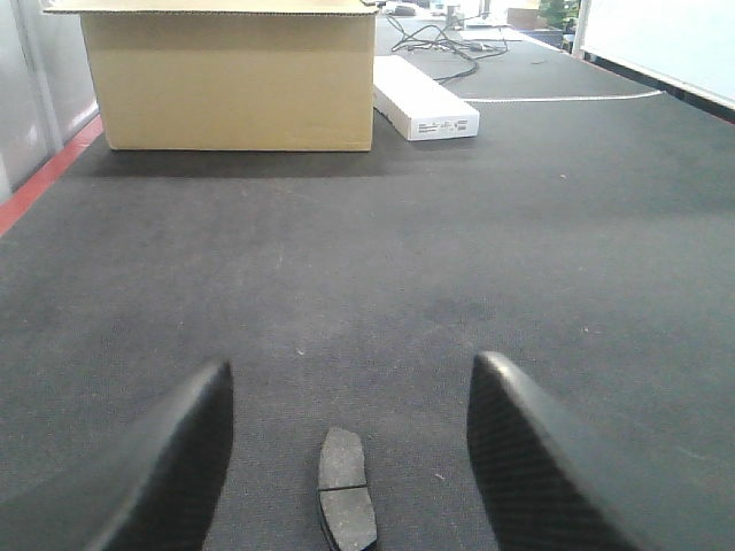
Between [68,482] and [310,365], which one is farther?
[310,365]

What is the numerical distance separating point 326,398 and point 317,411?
1.6 cm

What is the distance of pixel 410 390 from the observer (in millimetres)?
479

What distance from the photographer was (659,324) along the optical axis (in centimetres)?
56.7

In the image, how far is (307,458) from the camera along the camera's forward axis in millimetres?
417

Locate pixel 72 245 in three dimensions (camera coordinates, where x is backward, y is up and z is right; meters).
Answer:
(-0.695, 0.008, -0.339)

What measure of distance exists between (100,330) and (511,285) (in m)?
0.424

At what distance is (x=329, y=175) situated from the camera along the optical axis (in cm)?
90.9

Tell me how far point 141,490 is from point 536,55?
76.99 inches

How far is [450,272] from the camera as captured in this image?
0.650 metres

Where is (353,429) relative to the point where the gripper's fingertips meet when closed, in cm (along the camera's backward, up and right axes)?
(-32.1, -10.8, -0.1)

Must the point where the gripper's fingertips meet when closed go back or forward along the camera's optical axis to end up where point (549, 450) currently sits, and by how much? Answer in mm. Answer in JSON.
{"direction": "back", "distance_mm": 37}

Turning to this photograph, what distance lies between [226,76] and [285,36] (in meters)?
0.116

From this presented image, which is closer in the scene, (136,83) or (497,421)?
(497,421)

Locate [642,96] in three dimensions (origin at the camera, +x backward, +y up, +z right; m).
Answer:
(-1.359, 0.365, 0.683)

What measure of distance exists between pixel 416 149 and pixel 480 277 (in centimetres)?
43.8

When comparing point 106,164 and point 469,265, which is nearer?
point 469,265

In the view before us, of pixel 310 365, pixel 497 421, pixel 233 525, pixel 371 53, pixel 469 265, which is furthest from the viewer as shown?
pixel 371 53

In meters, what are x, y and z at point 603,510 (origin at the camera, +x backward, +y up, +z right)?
(-0.068, -0.031, 0.029)

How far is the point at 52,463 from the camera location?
0.411 meters

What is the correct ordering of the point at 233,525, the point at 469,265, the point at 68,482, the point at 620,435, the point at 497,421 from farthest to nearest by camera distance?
the point at 469,265
the point at 620,435
the point at 233,525
the point at 497,421
the point at 68,482

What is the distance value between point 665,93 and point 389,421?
128.6 cm

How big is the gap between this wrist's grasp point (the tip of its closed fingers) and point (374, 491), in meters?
0.306

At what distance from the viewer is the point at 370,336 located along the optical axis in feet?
1.782

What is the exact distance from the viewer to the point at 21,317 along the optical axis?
0.564 metres

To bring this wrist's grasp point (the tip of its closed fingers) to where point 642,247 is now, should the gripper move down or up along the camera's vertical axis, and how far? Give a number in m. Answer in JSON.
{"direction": "up", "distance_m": 0.035}

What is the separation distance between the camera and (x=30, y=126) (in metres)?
0.958
